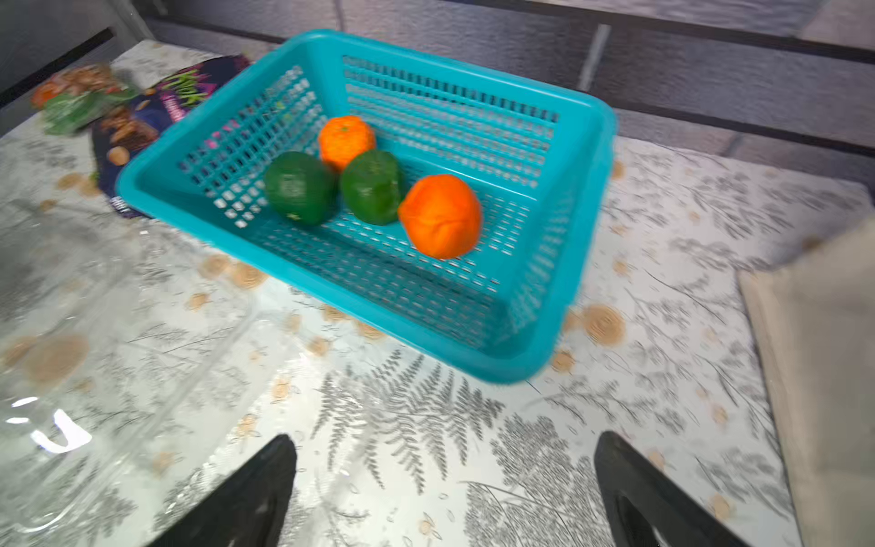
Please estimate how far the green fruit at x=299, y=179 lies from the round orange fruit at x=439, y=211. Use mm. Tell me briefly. Roughly 137 millimetres in a straight line.
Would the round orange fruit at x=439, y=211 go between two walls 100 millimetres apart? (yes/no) Yes
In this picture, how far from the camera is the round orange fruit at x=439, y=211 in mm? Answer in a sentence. I'd estimate 276 millimetres.
